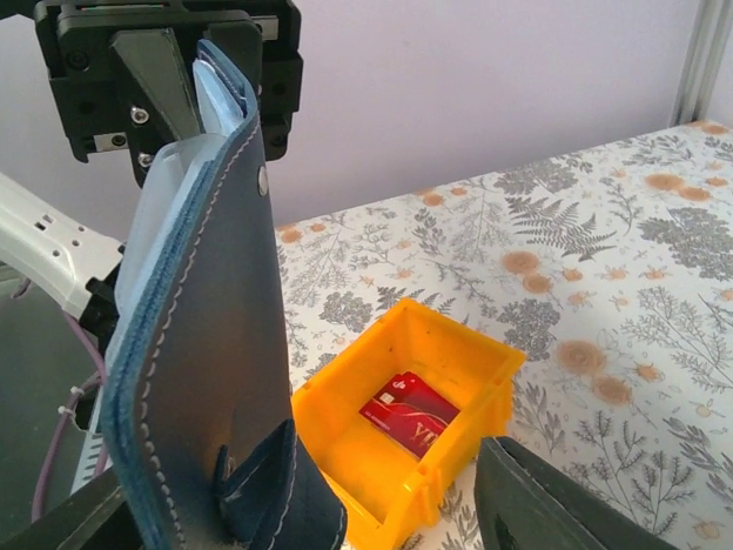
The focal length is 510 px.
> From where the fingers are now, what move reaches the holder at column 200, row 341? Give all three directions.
Left by 0.7 in, then up by 1.4 in, then back by 0.5 in
